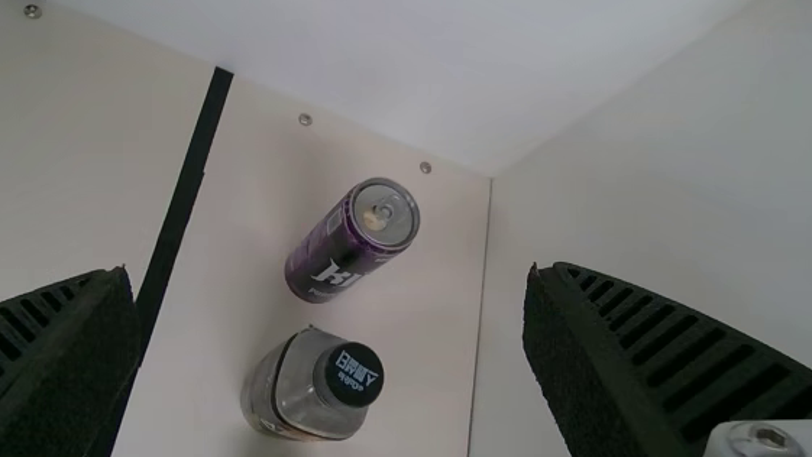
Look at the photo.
In reality, the can located at column 349, row 243 is 53 mm wide.
